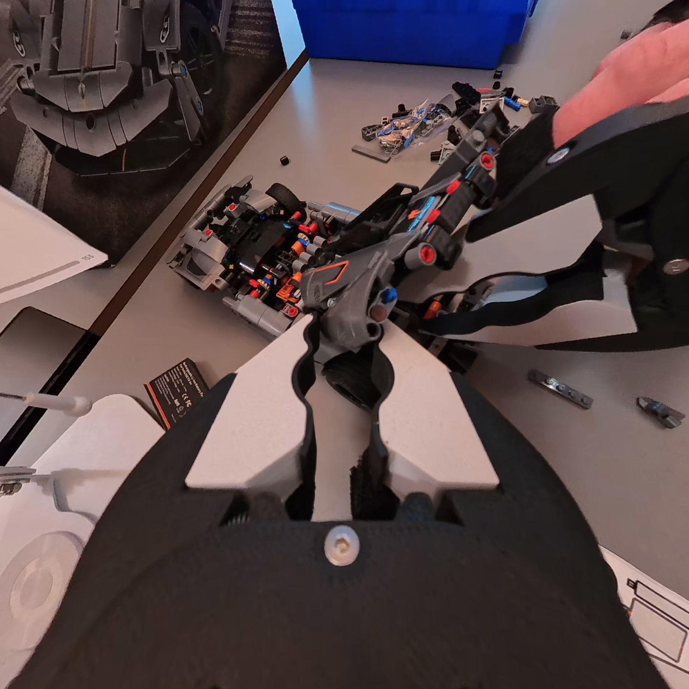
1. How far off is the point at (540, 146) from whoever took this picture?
Approximately 11.0 centimeters.
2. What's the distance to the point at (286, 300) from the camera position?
Looks like 22.0 centimeters.
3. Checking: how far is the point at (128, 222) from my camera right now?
30.7 centimeters, roughly.
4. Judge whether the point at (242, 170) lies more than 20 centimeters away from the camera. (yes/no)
yes
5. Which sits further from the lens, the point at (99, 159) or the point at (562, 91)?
The point at (562, 91) is deeper.
